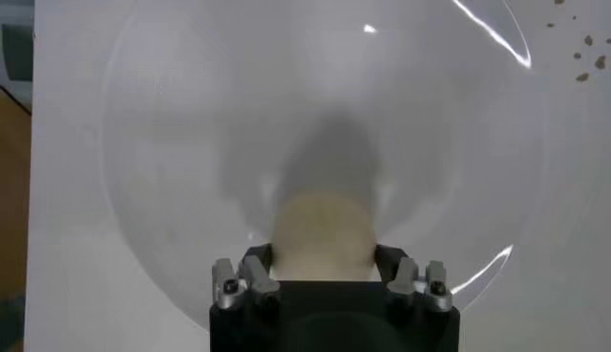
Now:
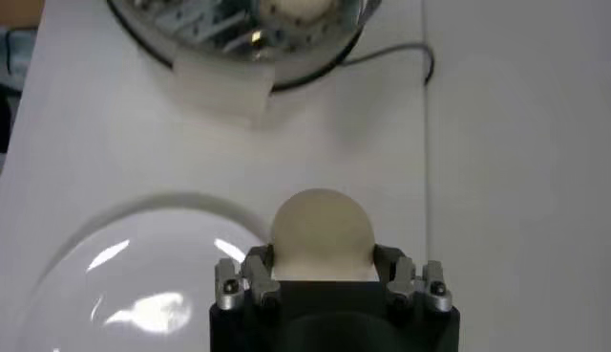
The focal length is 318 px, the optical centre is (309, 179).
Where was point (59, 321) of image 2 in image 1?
[157, 106]
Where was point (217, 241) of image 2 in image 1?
out of view
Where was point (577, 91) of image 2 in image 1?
out of view
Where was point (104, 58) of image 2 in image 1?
out of view
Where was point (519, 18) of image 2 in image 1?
out of view
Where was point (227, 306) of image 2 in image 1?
on the gripper
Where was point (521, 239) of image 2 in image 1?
out of view
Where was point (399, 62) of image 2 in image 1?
out of view
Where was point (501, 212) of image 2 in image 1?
out of view
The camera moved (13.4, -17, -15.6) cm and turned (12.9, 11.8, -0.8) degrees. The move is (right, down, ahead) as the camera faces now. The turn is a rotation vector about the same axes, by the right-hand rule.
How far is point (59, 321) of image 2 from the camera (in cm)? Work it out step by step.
In image 1: (157, 106)
Lens distortion: small
With the camera's turn undone = (157, 106) rotated by (-12.9, -11.8, 0.8) degrees = (73, 172)
Disparity in y = 172 − 321 = -149 px
Pixels from centre = 172 − 179 = -7 px
Depth = (focal length × move down − pixels from centre × move ahead) ÷ disparity = (318 × (-17) − (-7) × (-15.6)) ÷ (-149) = (-5406 − 109.2) ÷ (-149) = -5515.2 ÷ (-149) = 37.0 cm
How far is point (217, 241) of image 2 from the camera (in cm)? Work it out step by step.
In image 1: out of view, so can't triangulate
Depth by eye ≈ 42.1 cm
